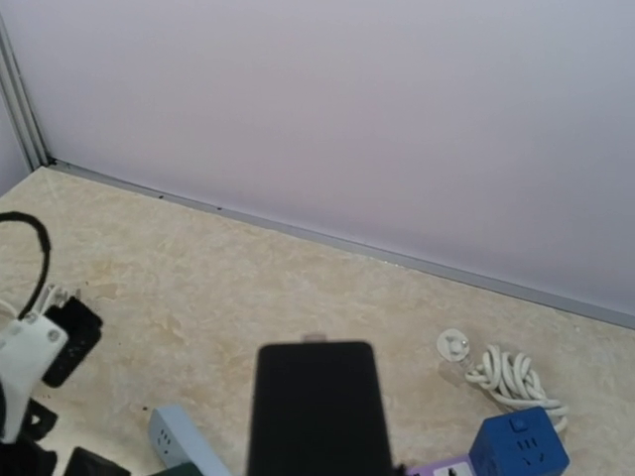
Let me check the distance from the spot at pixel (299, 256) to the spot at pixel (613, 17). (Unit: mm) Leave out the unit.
464
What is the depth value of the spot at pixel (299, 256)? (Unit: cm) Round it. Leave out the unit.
68
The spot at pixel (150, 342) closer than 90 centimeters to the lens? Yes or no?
Yes
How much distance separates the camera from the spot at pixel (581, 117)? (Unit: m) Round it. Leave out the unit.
0.48
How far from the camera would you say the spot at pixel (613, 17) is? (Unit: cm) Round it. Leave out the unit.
41
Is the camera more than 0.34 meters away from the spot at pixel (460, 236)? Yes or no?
Yes
